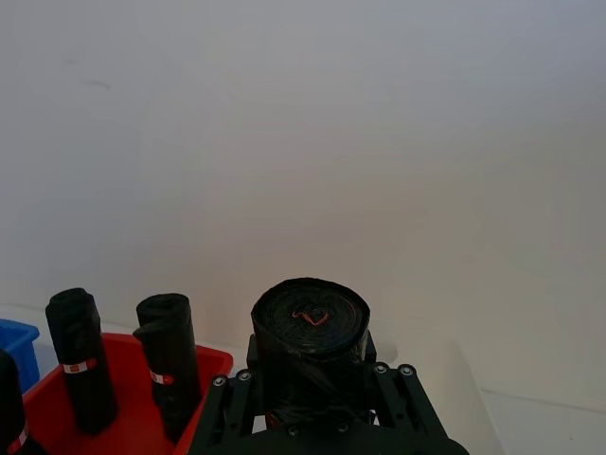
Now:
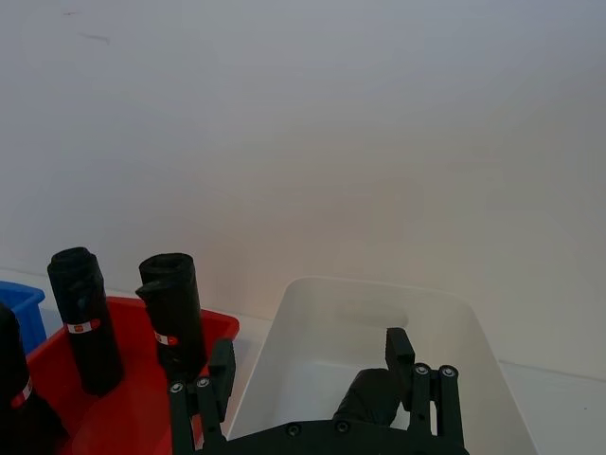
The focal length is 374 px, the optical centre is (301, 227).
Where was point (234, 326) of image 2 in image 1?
[228, 362]
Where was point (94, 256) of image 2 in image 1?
[91, 296]
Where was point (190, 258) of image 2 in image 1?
[186, 298]
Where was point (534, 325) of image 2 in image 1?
[519, 356]
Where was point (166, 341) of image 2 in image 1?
[161, 380]
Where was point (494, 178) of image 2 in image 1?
[475, 218]
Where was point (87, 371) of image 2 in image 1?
[82, 410]
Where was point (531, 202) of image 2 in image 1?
[510, 240]
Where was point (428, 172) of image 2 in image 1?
[413, 212]
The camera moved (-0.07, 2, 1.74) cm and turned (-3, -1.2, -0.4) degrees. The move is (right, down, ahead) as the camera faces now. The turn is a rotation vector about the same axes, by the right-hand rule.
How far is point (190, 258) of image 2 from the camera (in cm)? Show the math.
In image 1: (186, 298)
Lens distortion: small
With the camera's turn undone = (186, 298) rotated by (3, 1.2, 0.4) degrees = (195, 277)
Disparity in y = 277 − 258 = 19 px
Pixels from centre = 277 − 227 = 50 px
Depth = (focal length × move down − pixels from centre × move ahead) ÷ disparity = (374 × 2 − 50 × 1.74) ÷ 19 = (748 − 87) ÷ 19 = 661 ÷ 19 = 34.8 cm
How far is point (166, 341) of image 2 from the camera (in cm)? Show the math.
In image 1: (161, 380)
Lens distortion: small
With the camera's turn undone = (161, 380) rotated by (3, 1.2, 0.4) degrees = (172, 356)
Disparity in y = 356 − 341 = 15 px
Pixels from centre = 356 − 227 = 129 px
Depth = (focal length × move down − pixels from centre × move ahead) ÷ disparity = (374 × 2 − 129 × 1.74) ÷ 15 = (748 − 224.46) ÷ 15 = 523.54 ÷ 15 = 34.9 cm
